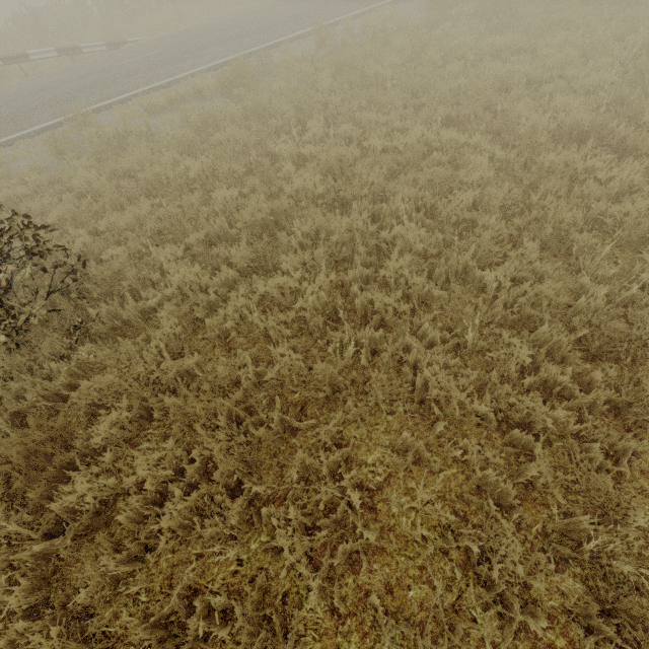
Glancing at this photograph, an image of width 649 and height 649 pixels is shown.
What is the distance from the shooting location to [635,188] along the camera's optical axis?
13.8 ft

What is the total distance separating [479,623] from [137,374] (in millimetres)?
3763

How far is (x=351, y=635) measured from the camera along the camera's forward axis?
2.37 m

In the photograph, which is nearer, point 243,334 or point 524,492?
point 524,492

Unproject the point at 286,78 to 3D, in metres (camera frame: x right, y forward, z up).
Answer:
(-1.03, 8.78, 6.65)

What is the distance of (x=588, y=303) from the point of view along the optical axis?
3.38 m

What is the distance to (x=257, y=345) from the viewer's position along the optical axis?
3939 millimetres

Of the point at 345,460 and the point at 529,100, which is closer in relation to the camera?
the point at 345,460

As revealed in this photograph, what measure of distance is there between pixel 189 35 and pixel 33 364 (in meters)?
15.6

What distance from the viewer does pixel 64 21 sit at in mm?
17359

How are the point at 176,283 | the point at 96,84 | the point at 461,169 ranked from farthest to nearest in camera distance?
1. the point at 96,84
2. the point at 461,169
3. the point at 176,283

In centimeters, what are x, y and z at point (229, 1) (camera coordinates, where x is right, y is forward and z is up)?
(-541, 1853, 1844)

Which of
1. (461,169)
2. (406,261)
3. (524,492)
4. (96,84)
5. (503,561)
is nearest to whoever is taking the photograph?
(503,561)

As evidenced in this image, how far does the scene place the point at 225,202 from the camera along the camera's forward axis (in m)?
5.64

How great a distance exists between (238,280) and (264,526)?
3024 millimetres

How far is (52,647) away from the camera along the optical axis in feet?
7.35

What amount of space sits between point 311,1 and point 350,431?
59.9 feet

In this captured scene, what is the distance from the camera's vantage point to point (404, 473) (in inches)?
116

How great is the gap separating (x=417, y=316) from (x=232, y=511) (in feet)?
9.07

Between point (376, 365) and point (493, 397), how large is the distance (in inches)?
46.7

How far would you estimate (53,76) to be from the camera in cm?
1273

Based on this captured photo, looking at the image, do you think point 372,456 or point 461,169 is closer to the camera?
point 372,456

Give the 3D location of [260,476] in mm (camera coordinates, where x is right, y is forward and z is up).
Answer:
(-619, 3119, -1457)
